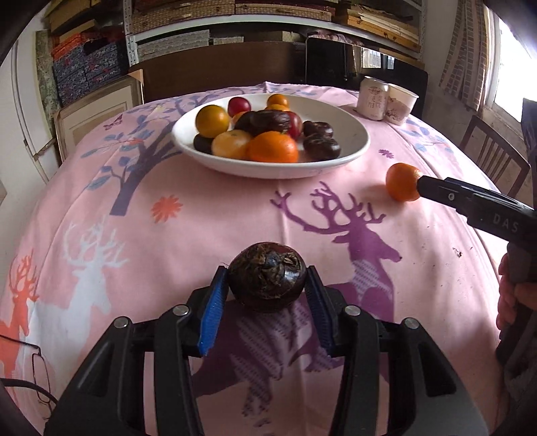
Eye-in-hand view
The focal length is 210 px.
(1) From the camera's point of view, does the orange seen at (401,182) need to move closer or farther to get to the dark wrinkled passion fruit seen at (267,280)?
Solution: closer
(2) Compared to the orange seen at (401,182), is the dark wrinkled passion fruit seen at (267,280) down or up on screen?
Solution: down
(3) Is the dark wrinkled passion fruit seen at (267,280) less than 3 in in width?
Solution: yes
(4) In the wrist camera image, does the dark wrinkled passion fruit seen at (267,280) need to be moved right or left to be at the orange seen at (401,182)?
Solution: right
